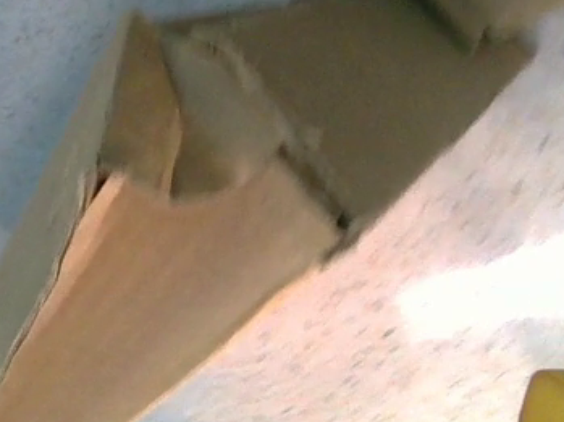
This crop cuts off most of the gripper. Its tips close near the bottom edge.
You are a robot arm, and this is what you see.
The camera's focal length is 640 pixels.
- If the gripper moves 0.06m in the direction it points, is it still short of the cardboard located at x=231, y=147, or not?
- No.
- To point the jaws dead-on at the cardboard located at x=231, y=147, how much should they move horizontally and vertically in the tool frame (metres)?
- 0.01m right and 0.02m up.
